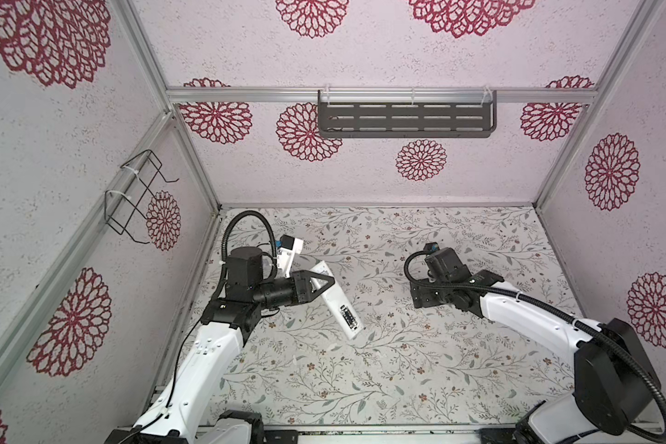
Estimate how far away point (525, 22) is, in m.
0.830
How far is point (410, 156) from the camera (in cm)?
113.9
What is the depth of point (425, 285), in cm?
80.0
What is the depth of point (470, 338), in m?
0.923
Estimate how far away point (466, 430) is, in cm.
78.4
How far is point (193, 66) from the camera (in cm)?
89.7
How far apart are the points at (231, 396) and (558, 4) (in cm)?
120.7
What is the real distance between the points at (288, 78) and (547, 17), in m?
0.659
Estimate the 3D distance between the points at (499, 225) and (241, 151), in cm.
89.6
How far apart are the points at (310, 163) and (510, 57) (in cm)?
65.2
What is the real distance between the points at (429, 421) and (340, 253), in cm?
53.7
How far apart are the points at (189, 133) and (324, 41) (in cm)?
50.2
